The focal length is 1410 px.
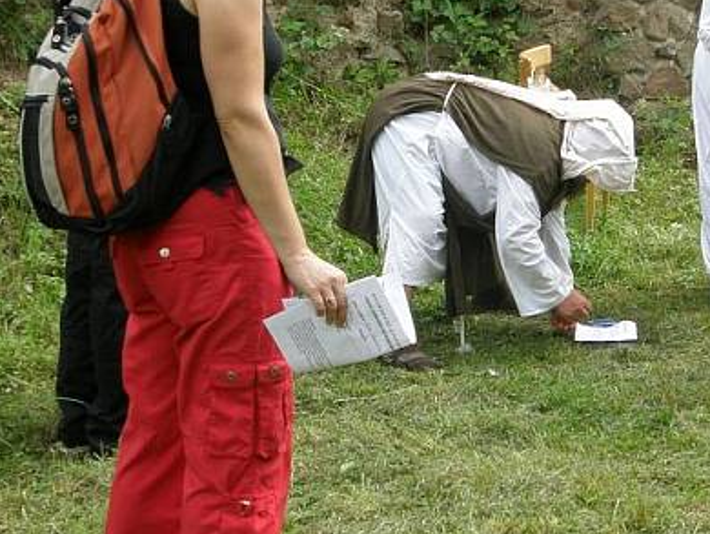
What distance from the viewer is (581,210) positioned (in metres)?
7.05

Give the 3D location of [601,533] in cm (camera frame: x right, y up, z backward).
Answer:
(59, -64, -340)

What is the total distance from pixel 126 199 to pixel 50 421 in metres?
2.10

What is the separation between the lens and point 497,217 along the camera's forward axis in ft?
16.0

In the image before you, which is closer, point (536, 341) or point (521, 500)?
point (521, 500)

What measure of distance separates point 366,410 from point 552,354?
912 mm

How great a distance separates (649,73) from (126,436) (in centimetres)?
634

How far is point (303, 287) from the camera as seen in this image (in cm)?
248

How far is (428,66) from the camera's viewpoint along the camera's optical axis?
823 cm

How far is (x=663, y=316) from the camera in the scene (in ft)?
18.4

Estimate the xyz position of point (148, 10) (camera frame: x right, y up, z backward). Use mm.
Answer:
(-344, 429, -2381)

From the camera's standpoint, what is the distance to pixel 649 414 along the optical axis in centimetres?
434

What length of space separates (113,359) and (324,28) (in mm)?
4266

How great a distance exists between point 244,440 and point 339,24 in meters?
5.85

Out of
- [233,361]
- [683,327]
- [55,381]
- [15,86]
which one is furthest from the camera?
[15,86]

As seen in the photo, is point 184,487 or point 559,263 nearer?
point 184,487

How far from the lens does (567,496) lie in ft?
12.0

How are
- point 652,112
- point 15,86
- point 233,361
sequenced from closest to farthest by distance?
point 233,361 < point 15,86 < point 652,112

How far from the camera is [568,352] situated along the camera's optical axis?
511 centimetres

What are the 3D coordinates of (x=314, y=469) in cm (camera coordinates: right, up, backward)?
(-11, -56, -399)

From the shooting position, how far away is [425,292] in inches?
234

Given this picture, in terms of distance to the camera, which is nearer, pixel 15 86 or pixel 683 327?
pixel 683 327

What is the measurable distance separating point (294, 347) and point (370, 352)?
0.14m
